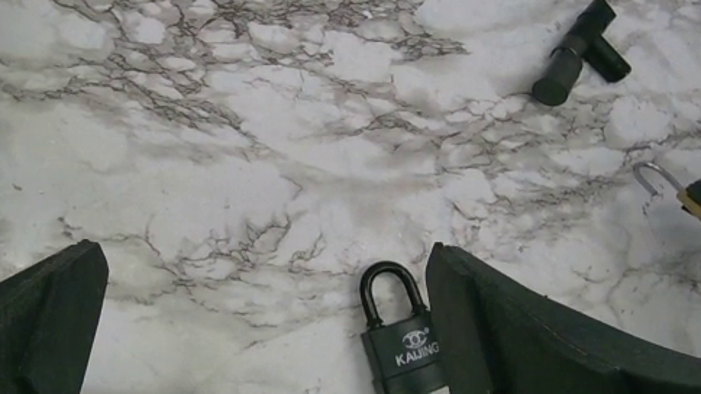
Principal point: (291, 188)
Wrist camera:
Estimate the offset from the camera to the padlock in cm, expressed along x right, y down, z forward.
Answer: (7.1, 10.5, 35.8)
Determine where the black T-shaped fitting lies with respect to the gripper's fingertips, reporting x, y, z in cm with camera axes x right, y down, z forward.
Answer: (25.3, -14.1, 32.5)
